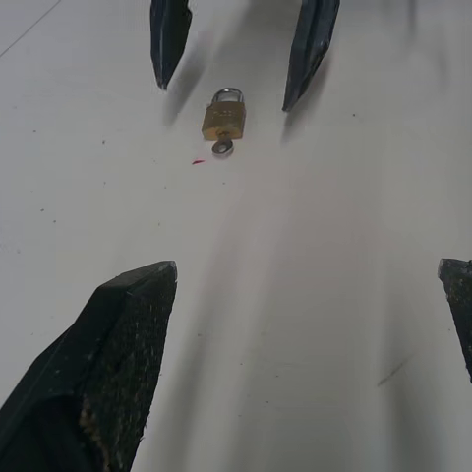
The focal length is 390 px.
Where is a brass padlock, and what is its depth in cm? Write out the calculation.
Pixel: (224, 118)
Edge pixels: (204, 118), (244, 124)
Apparent size = sqrt((244 - 204)**2 + (124 - 118)**2) = 40 px
True size ~ 2.4 cm
Depth = focal length * true size / apparent size = 390 * 2.4 / 40 = 23.4 cm
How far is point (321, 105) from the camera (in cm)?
22.5
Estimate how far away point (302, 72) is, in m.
0.188
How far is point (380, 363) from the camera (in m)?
0.148
